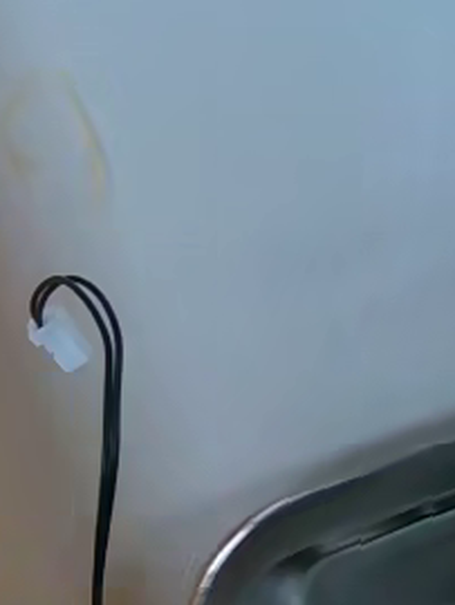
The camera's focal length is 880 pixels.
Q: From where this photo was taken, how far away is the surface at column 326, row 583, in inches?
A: 8.8
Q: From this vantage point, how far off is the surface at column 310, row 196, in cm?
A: 21.4
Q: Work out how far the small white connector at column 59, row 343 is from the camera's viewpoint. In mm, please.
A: 216
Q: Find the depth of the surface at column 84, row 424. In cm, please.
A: 21.9
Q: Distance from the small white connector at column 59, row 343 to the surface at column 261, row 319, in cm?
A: 5.0
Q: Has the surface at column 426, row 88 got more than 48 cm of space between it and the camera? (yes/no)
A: no
